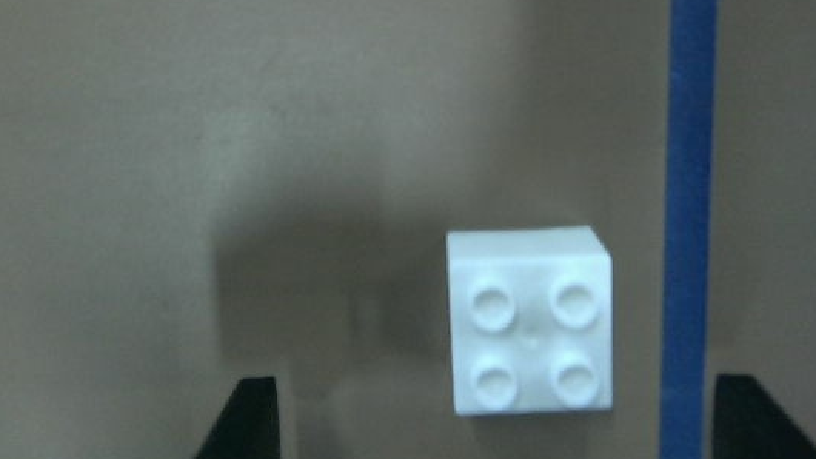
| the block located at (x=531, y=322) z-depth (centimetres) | 14.9 |
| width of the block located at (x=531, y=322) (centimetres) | 3.3 |
